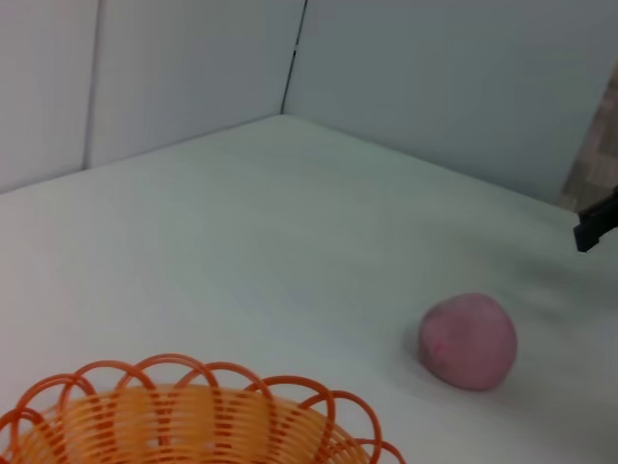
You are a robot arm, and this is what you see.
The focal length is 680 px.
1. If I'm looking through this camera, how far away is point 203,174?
Somewhere near 67.2 cm.
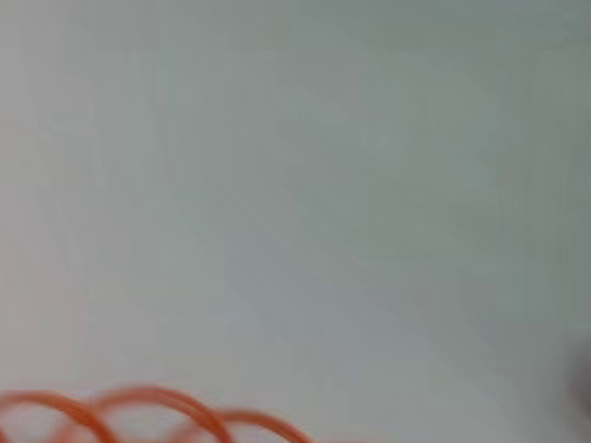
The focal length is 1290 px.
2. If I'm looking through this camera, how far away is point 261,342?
Somewhere near 44.0 cm.
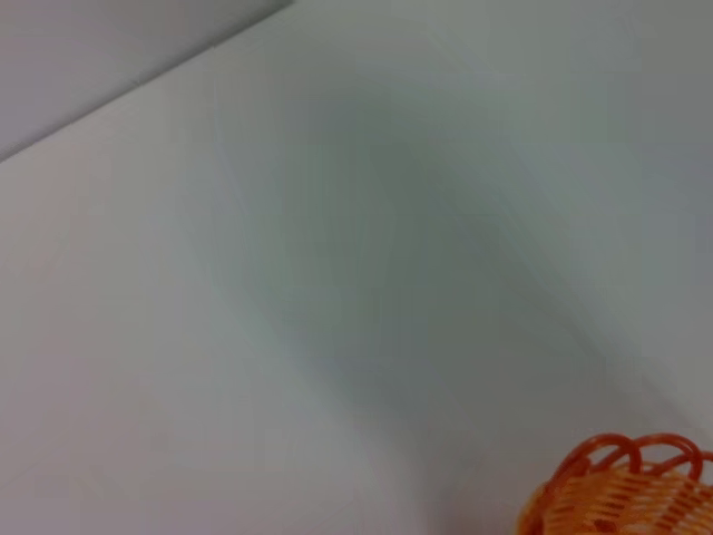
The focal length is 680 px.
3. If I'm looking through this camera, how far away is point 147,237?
Somewhere near 32.7 cm.
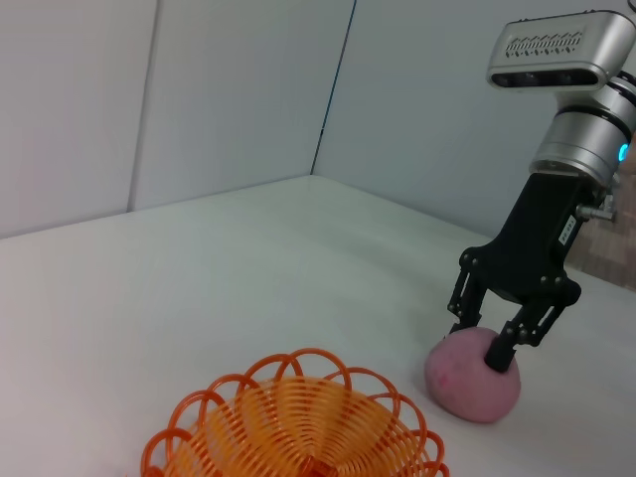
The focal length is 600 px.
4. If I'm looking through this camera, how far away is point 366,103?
Somewhere near 87.8 cm.
